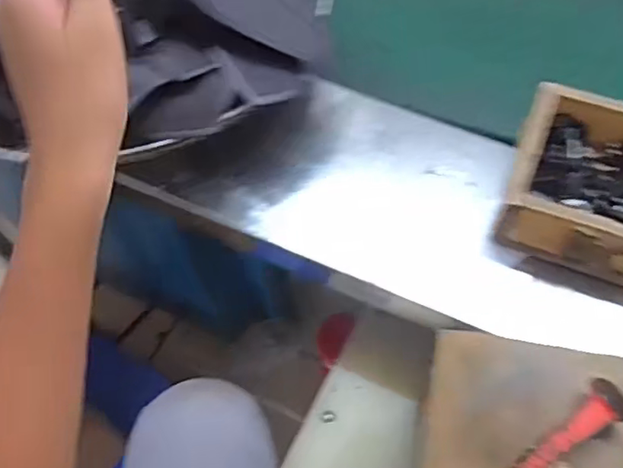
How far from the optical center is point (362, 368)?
0.58 meters

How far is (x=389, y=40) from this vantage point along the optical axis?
2.484 feet

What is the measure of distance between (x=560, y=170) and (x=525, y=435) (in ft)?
0.83

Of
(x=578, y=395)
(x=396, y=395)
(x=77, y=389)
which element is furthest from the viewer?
(x=396, y=395)

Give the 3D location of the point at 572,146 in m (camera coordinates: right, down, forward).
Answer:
(0.237, -0.078, 0.524)

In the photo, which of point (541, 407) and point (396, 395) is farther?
point (396, 395)

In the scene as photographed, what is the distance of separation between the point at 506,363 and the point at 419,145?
24.2 centimetres

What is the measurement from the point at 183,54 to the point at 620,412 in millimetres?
444

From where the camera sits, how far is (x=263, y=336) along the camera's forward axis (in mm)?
1188

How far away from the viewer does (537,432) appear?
402 mm

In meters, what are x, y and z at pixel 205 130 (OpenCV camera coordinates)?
(-0.088, -0.085, 0.497)

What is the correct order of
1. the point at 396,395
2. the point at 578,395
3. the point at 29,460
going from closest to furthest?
the point at 29,460 < the point at 578,395 < the point at 396,395

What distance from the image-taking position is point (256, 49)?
514 millimetres

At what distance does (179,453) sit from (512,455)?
253 mm

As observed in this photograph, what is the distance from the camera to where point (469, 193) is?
570 mm

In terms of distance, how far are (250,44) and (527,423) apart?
38.0cm

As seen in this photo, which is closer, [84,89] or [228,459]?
[84,89]

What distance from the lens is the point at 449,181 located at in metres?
0.57

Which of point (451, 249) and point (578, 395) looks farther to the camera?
point (451, 249)

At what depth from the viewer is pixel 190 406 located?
18.27 inches

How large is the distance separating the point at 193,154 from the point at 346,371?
0.850 ft

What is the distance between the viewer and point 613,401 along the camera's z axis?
37.7 centimetres

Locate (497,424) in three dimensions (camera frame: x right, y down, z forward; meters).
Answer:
(0.137, 0.140, 0.409)
